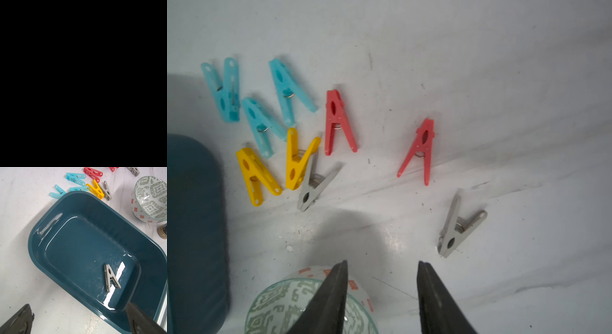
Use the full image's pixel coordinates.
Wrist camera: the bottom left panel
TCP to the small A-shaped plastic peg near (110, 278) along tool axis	11.1 centimetres.
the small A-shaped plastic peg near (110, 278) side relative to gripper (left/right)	Right.
